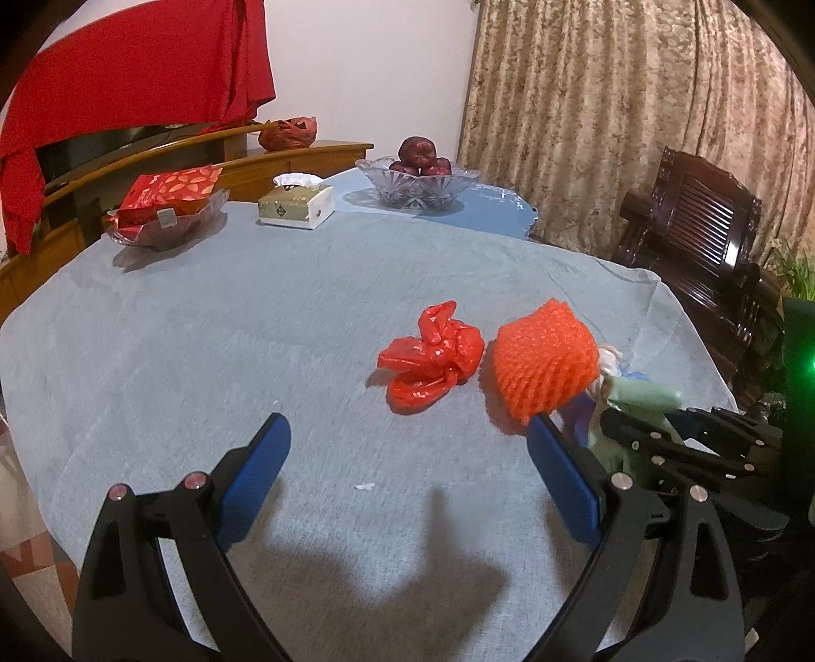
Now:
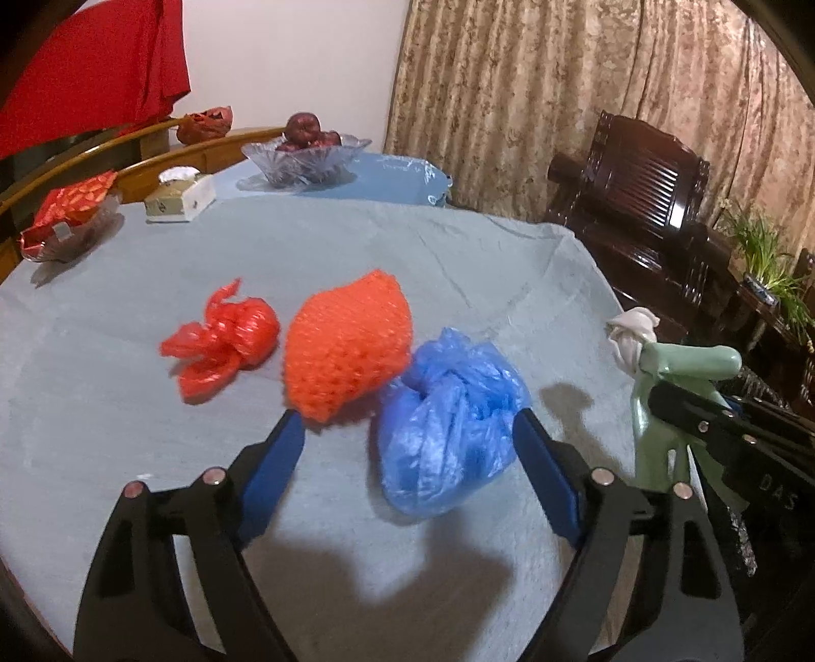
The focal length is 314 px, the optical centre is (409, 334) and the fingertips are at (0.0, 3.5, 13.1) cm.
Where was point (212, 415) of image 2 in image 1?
[430, 425]
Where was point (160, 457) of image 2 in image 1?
[379, 466]
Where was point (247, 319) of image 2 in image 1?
[466, 338]
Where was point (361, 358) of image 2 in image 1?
[570, 373]
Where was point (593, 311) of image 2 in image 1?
[684, 349]
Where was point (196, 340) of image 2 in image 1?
[421, 355]
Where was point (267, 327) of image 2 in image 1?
[480, 347]
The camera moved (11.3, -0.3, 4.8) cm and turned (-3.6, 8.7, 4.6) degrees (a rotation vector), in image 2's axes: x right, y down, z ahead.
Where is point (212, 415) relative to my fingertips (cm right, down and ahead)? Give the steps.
Same point in image 1: (430, 425)
Lens distortion: too large to triangulate
Depth ≈ 16.8 cm
Right of the camera ≈ -12.7 cm
Down from the camera ≈ 5.2 cm
Offset = (right, down, depth) - fingertips = (-12.7, 5.2, 16.8) - (0.0, 3.5, 13.1) = (-12.7, 1.7, 3.7) cm
Between the fingers? no
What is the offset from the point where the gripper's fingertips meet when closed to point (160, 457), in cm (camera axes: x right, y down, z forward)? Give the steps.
Same point in image 1: (379, 466)
Lens distortion: too large to triangulate
Depth ≈ 13.6 cm
Right of the camera ≈ -15.4 cm
Down from the camera ≈ 7.6 cm
Offset = (right, down, depth) - fingertips = (-15.4, 7.6, 13.6) - (0.0, 3.5, 13.1) = (-15.4, 4.1, 0.5) cm
Between the fingers? no
